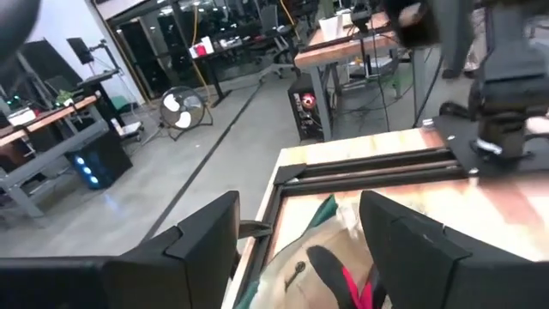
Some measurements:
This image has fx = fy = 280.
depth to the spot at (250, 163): 2.48 m.
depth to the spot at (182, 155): 3.10 m.
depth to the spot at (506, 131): 0.39 m.
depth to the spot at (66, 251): 2.10 m.
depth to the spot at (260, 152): 2.61 m.
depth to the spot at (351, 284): 0.21 m.
